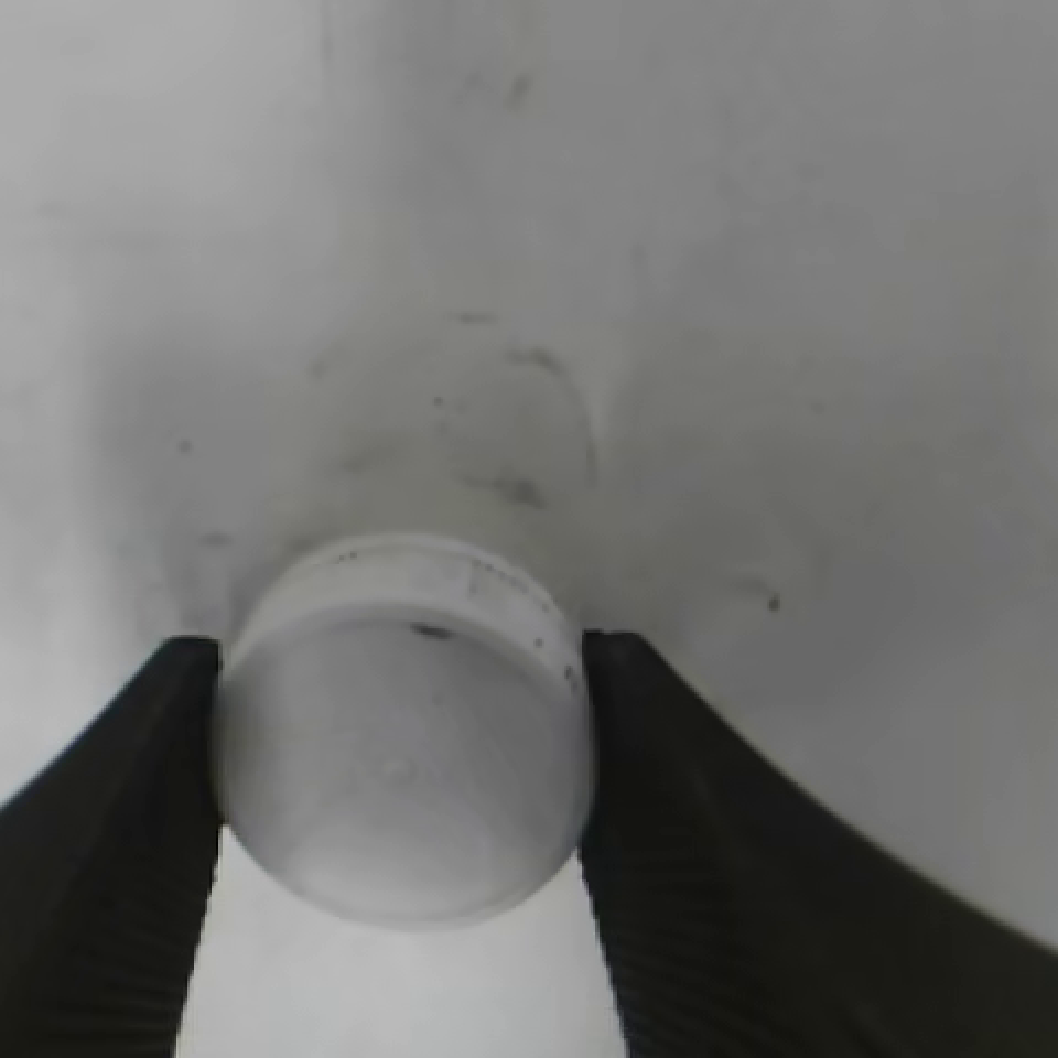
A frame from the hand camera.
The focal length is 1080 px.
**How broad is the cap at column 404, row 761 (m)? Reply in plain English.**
A grasp on the cap at column 404, row 761 requires a jaw opening of about 0.036 meters.

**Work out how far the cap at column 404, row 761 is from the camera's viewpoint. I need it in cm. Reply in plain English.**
Relative to the camera, the cap at column 404, row 761 sits at a depth of 10.3 centimeters.

